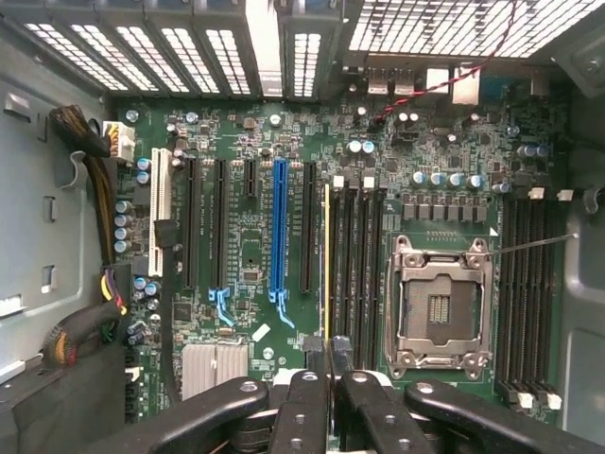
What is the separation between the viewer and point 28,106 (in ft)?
0.604

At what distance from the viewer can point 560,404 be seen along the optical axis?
0.835ft

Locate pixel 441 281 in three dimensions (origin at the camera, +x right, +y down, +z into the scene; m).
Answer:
(0.100, 0.035, 0.263)

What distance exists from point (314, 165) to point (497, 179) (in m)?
0.133

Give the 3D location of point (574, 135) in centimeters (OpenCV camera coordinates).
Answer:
(19.5, -6.9, 26.4)

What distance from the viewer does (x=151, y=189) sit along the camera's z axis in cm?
24.6

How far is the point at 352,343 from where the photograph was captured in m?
0.263

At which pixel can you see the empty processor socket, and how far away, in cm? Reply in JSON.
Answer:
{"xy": [440, 303], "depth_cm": 26.5}

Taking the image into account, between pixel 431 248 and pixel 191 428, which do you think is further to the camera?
pixel 431 248

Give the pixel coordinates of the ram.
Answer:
[328, 265]

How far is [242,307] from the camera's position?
0.262 meters

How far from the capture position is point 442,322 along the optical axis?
0.870 feet

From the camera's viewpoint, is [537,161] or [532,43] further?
[537,161]

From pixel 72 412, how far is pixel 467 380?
25.1 centimetres

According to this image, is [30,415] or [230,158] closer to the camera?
[30,415]

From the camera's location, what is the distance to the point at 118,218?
253mm

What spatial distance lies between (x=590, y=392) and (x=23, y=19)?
381 mm

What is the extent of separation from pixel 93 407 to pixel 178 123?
0.604 ft

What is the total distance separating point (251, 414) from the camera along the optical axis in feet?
0.308
